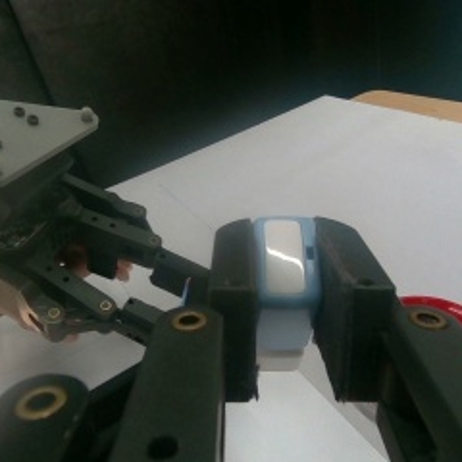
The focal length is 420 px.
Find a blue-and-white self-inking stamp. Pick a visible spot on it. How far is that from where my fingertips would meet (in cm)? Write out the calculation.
Where the fingertips would meet: pixel (278, 262), depth ≈ 11.2 cm
Blue-and-white self-inking stamp: pixel (287, 278), depth ≈ 8.9 cm
Forward = object depth - fingertip depth = 8.9 - 11.2 = -2.3 cm
Right of the fingertips ≈ 0.0 cm
Down from the fingertips ≈ 0.2 cm
Total distance = √(forward² + right² + down²) = √((-2.3)² + 0.0² + 0.2²) = 2.3 cm
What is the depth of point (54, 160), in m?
0.19
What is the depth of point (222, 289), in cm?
7.4
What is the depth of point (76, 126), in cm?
18.3
